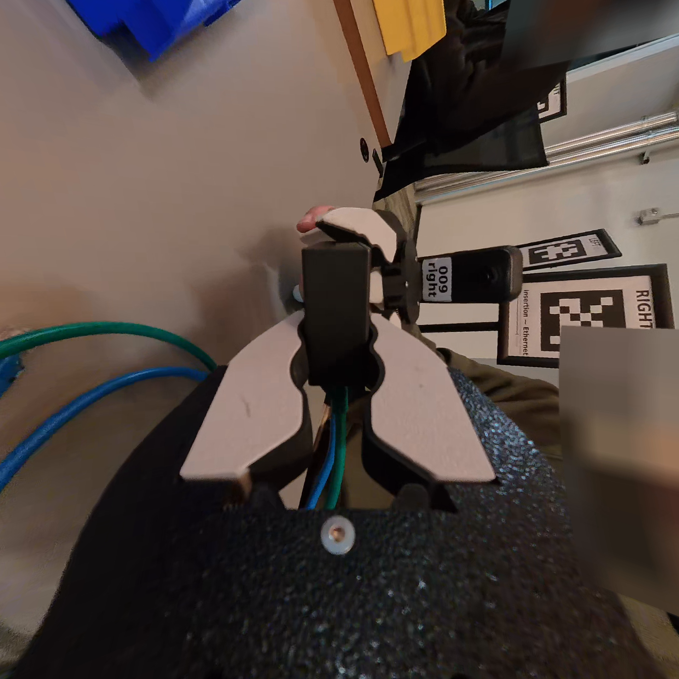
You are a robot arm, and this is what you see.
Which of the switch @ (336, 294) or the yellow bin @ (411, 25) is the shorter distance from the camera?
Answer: switch
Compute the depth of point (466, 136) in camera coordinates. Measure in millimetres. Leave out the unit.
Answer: 876
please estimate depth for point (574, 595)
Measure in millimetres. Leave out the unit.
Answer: 45
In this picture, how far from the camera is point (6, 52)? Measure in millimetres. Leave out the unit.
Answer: 125
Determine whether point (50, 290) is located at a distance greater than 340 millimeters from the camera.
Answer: no
